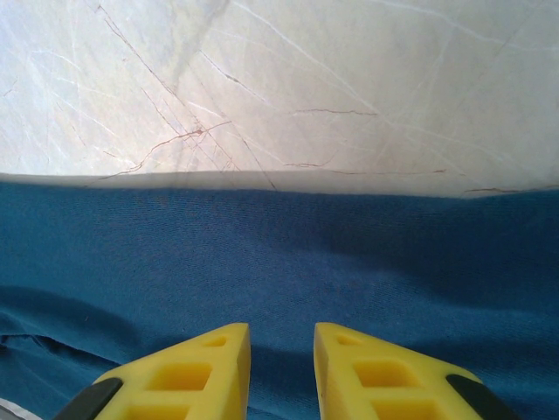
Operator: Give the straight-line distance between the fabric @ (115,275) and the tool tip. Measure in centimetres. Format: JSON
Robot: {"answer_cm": 11.4}
